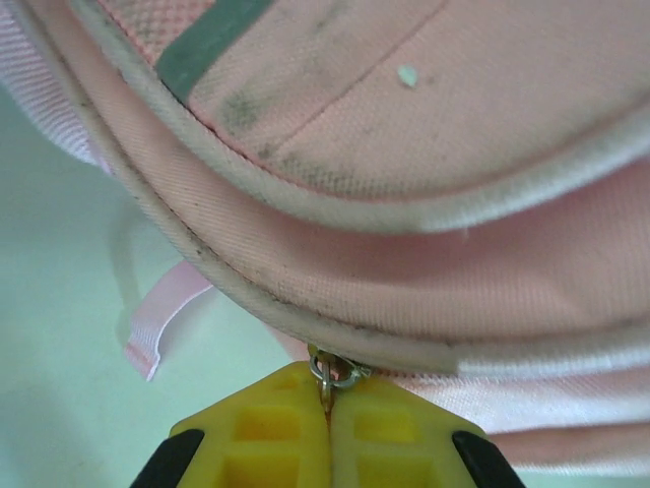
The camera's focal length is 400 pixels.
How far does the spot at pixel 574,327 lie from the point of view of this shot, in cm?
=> 6.7 cm
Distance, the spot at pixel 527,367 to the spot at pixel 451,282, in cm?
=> 1.9 cm
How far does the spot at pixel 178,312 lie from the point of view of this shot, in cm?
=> 23.0 cm
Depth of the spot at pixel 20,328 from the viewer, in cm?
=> 28.0 cm
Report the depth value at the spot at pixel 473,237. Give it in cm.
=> 7.5 cm
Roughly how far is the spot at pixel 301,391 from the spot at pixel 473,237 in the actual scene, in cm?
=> 4.4 cm
